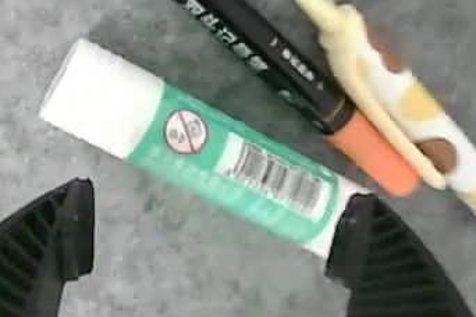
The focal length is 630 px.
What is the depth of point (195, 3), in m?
0.14
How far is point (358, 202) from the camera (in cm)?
12.0
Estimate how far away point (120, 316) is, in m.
0.17
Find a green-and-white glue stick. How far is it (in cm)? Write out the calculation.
Position in the image: (103, 99)
Edges: (185, 187), (222, 113)
Span in pixels = √((222 − 185)² + (187 − 113)²) = 83 px
Physical span ≈ 1.9 cm
Distance = focal length × physical span / span in pixels = 630 × 1.9 / 83 = 14.4 cm
